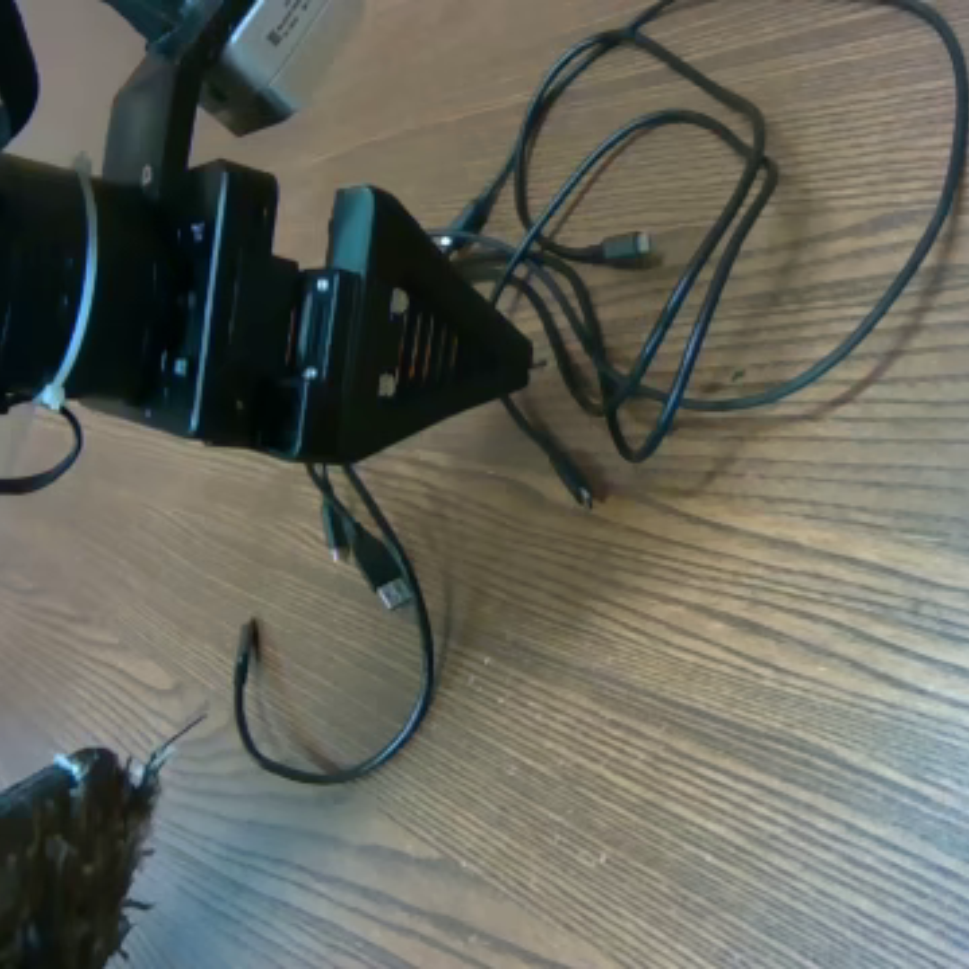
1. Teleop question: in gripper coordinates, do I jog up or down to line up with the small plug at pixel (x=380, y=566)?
down
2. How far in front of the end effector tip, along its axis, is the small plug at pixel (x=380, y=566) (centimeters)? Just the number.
29.7
